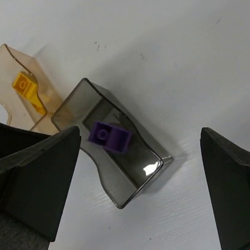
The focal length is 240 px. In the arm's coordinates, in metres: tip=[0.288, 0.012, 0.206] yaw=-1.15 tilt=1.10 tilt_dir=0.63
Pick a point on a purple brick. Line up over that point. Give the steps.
Purple brick: pixel (109, 135)
Where the gripper would land: (199, 141)
Offset right in the picture ≈ -0.114 m
Offset up in the picture ≈ 0.007 m
Picture right, in the arm's axes = (cos(yaw), sin(yaw)) = (cos(-1.15), sin(-1.15)) = (0.408, -0.913)
Picture up, in the arm's axes = (-sin(yaw), cos(yaw)) = (0.913, 0.408)
Move = offset right * picture right + offset up * picture up = -0.114 * (0.408, -0.913) + 0.007 * (0.913, 0.408) = (-0.040, 0.107) m
Goal = tip + move = (0.288, 0.012) + (-0.040, 0.107) = (0.248, 0.119) m
Length of the move = sqrt((-0.040)^2 + 0.107^2) = 0.114 m
Lined up before moving (within 0.02 m)? 0.114 >= 0.02, so no
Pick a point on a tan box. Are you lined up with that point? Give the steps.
Tan box: pixel (0, 74)
Where the gripper would land: (199, 141)
Offset right in the picture ≈ -0.345 m
Offset up in the picture ≈ 0.120 m
Picture right, in the arm's axes = (cos(yaw), sin(yaw)) = (cos(-1.15), sin(-1.15)) = (0.408, -0.913)
Picture up, in the arm's axes = (-sin(yaw), cos(yaw)) = (0.913, 0.408)
Move = offset right * picture right + offset up * picture up = -0.345 * (0.408, -0.913) + 0.120 * (0.913, 0.408) = (-0.031, 0.364) m
Goal = tip + move = (0.288, 0.012) + (-0.031, 0.364) = (0.257, 0.376) m
Length of the move = sqrt((-0.031)^2 + 0.364^2) = 0.365 m
Lined up (within 0.02 m)? 0.365 >= 0.02, so no
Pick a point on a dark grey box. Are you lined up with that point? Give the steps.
Dark grey box: pixel (137, 171)
Where the gripper would land: (199, 141)
Offset right in the picture ≈ -0.090 m
Offset up in the picture ≈ -0.042 m
Picture right, in the arm's axes = (cos(yaw), sin(yaw)) = (cos(-1.15), sin(-1.15)) = (0.408, -0.913)
Picture up, in the arm's axes = (-sin(yaw), cos(yaw)) = (0.913, 0.408)
Move = offset right * picture right + offset up * picture up = -0.090 * (0.408, -0.913) + (-0.042) * (0.913, 0.408) = (-0.075, 0.065) m
Goal = tip + move = (0.288, 0.012) + (-0.075, 0.065) = (0.213, 0.077) m
Length of the move = sqrt((-0.075)^2 + 0.065^2) = 0.099 m
Lined up (within 0.02 m)? 0.099 >= 0.02, so no
